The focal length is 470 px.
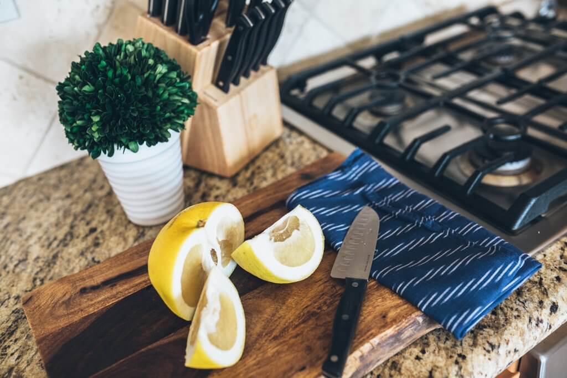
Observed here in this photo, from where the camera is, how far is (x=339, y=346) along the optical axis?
1.60ft

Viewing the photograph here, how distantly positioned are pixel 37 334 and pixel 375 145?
22.5 inches

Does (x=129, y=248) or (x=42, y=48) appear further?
(x=42, y=48)

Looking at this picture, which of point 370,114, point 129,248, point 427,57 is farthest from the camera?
point 427,57

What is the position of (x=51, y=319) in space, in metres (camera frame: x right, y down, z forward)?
(-0.27, 0.16, 0.55)

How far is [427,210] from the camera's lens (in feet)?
2.16

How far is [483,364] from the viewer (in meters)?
0.51

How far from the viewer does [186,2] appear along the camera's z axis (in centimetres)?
67

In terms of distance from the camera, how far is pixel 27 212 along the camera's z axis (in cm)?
78

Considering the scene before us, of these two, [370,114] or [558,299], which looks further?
[370,114]

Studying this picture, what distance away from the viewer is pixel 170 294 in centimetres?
51

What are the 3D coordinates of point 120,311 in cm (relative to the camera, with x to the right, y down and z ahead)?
(-19, 15, 56)

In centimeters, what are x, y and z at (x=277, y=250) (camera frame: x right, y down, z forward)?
(-1, 7, 56)

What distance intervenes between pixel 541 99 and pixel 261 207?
2.14ft

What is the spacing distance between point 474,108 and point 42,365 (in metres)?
0.88

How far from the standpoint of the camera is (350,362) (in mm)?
490

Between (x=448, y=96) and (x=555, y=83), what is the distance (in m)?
0.31

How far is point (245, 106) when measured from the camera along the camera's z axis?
80 centimetres

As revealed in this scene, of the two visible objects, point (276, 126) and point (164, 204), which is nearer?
point (164, 204)

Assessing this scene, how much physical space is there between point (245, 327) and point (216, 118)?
36 cm

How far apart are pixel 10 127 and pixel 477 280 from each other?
0.75 m

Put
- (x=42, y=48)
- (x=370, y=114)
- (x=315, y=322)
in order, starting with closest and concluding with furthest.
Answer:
1. (x=315, y=322)
2. (x=42, y=48)
3. (x=370, y=114)

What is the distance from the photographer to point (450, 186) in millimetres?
709
